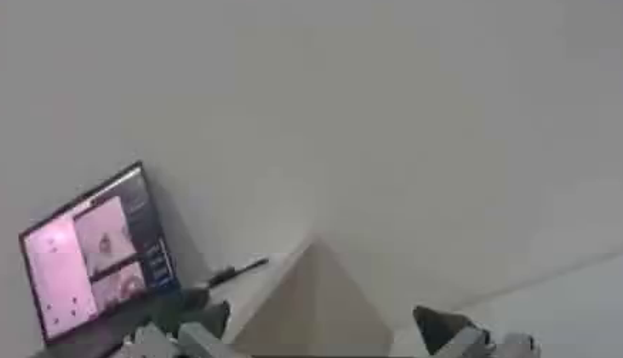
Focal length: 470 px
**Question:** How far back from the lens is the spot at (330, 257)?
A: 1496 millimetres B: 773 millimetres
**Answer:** B: 773 millimetres

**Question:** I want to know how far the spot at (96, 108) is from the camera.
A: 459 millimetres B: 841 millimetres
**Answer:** B: 841 millimetres

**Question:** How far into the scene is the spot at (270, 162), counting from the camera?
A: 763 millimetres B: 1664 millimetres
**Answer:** A: 763 millimetres

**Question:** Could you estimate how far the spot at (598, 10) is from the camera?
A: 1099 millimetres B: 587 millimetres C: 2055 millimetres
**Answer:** B: 587 millimetres

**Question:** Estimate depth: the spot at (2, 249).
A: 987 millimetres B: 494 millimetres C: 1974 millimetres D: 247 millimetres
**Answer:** A: 987 millimetres

